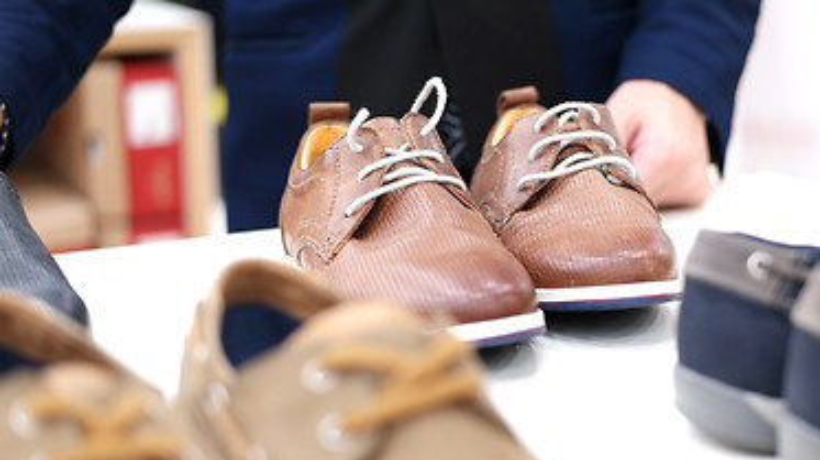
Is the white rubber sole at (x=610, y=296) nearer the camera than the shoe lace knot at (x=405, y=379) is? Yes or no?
no
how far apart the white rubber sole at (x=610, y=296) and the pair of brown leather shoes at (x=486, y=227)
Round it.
0.09 meters
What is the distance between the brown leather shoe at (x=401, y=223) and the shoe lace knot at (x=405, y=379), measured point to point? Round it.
0.31 meters
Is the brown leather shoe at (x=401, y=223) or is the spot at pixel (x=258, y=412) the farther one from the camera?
the brown leather shoe at (x=401, y=223)
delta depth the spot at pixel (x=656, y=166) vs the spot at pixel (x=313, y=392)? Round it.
0.56 meters
